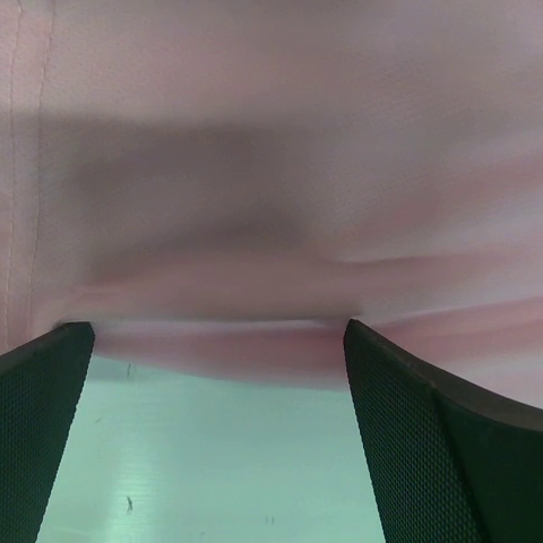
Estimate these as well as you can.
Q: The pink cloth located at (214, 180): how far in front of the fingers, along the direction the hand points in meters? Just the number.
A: 0.015
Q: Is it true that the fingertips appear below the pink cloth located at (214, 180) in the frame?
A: yes
